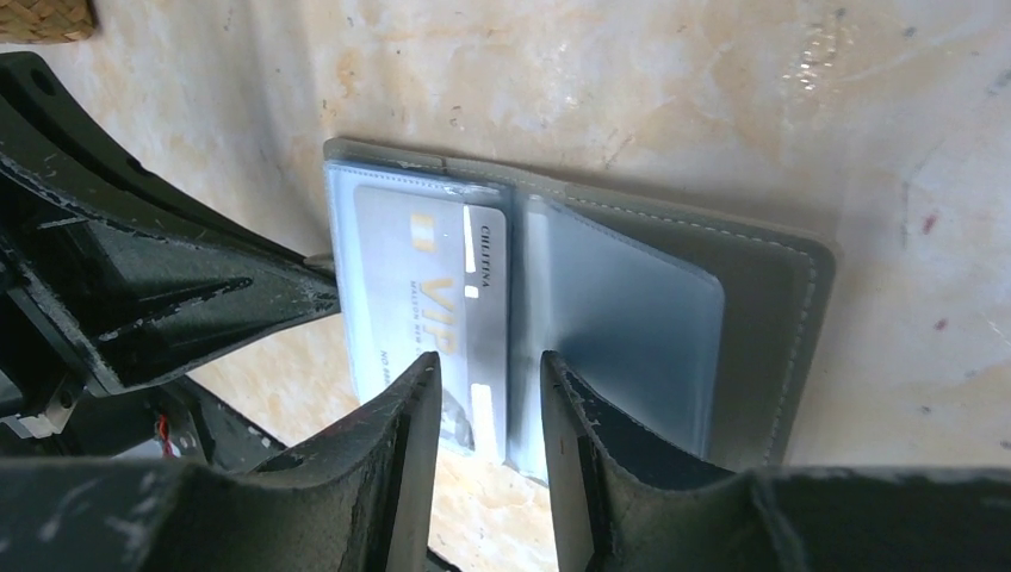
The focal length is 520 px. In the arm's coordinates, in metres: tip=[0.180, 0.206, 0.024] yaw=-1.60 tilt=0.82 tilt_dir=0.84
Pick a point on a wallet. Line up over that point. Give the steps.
Wallet: at (671, 292)
Where the gripper would land: (504, 353)
Offset right in the image ≈ 0.045 m
Offset up in the image ≈ 0.030 m
Image right, in the arm's axes = (cos(yaw), sin(yaw)) = (cos(-1.60), sin(-1.60)) = (-0.029, -1.000)
Image up, in the arm's axes = (-sin(yaw), cos(yaw)) = (1.000, -0.029)
Move = offset right × image right + offset up × image up = 0.045 × (-0.029, -1.000) + 0.030 × (1.000, -0.029) = (0.029, -0.046) m
Target = tip + move = (0.180, 0.206) + (0.029, -0.046) = (0.209, 0.160) m
Length of the move = √(0.029² + (-0.046)²) = 0.054 m
Lined up to begin with (within 0.02 m)? 0.054 ≥ 0.02, so no
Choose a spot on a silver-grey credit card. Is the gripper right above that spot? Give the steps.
Silver-grey credit card: at (429, 238)
Where the gripper would land: (504, 353)
Offset right in the image ≈ -0.025 m
Offset up in the image ≈ 0.031 m
Image right, in the arm's axes = (cos(yaw), sin(yaw)) = (cos(-1.60), sin(-1.60)) = (-0.029, -1.000)
Image up, in the arm's axes = (-sin(yaw), cos(yaw)) = (1.000, -0.029)
Move = offset right × image right + offset up × image up = -0.025 × (-0.029, -1.000) + 0.031 × (1.000, -0.029) = (0.032, 0.024) m
Target = tip + move = (0.180, 0.206) + (0.032, 0.024) = (0.212, 0.230) m
Length of the move = √(0.032² + 0.024²) = 0.040 m
Lined up (within 0.02 m)? 0.040 ≥ 0.02, so no
